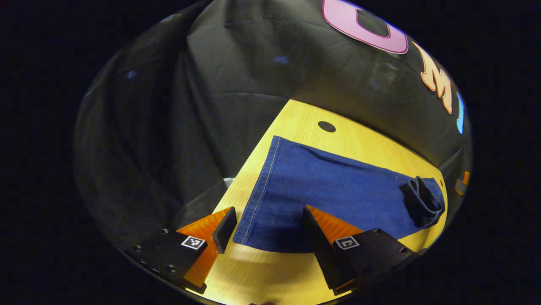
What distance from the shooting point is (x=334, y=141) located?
0.300 meters

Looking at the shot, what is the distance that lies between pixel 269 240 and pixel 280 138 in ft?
0.656

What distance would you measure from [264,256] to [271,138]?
0.752ft

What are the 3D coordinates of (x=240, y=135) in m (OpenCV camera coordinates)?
(-0.134, -0.100, 0.577)

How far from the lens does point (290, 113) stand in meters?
0.360

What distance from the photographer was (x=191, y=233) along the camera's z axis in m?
0.076

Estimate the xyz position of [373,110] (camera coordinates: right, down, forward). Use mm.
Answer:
(344, -171, 331)

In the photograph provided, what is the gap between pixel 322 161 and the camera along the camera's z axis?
0.238 meters

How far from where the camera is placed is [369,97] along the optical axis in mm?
306

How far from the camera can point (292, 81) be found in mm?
371

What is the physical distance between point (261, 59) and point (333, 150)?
1.251ft

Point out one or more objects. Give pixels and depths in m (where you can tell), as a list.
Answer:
- dark blue denim jeans [329, 190]: 0.194 m
- pale yellow wooden table [270, 275]

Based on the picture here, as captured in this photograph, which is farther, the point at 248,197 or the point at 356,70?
the point at 356,70

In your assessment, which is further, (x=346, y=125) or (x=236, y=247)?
(x=346, y=125)

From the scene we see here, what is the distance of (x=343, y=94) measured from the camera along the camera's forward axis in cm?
34.3

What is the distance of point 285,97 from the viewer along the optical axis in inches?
16.78

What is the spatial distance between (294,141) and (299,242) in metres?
0.212

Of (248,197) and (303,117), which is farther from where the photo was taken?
(303,117)
